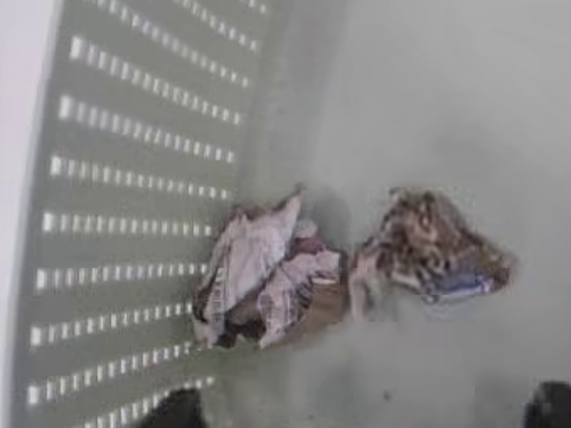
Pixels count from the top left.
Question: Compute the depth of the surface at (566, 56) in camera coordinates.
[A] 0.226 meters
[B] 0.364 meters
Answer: A

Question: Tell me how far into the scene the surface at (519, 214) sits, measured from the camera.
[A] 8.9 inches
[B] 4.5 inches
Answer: A

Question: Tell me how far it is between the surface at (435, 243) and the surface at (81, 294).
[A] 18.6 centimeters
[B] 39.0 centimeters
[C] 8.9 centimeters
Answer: C

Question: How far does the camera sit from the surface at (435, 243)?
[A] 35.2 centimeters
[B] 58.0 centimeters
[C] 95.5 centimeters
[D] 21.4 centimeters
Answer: D

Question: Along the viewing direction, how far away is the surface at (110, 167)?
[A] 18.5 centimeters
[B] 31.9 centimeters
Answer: A

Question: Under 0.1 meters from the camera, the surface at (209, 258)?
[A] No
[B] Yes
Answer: A

